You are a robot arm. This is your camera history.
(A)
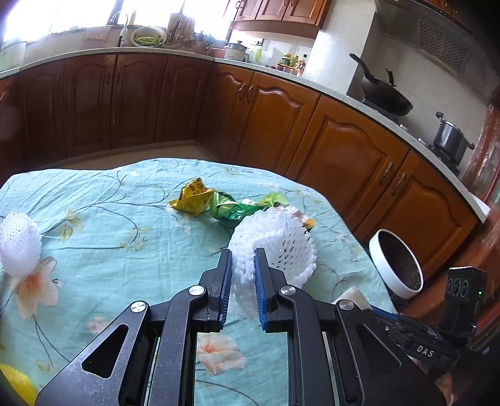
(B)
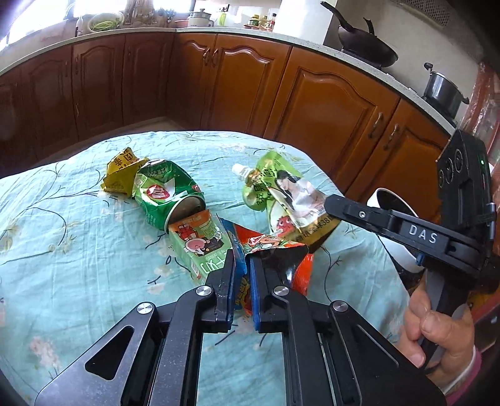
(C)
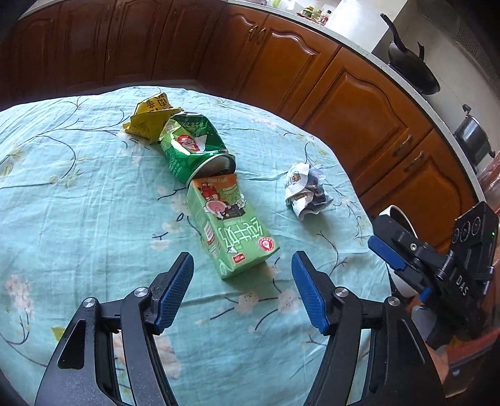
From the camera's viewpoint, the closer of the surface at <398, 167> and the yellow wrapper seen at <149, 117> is the yellow wrapper seen at <149, 117>.
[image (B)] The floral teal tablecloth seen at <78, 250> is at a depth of 147 mm.
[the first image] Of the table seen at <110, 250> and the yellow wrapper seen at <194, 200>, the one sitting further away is the yellow wrapper.
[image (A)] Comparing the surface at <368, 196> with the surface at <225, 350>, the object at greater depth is the surface at <368, 196>.
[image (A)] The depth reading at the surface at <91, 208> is 243 mm.
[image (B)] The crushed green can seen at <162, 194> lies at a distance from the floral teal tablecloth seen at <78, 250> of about 117 mm.
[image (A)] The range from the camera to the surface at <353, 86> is 818 mm.
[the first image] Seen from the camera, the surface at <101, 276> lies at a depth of 176 mm.
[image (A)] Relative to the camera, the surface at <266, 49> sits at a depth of 1359 mm.
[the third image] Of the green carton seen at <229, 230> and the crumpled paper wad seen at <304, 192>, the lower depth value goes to the green carton.
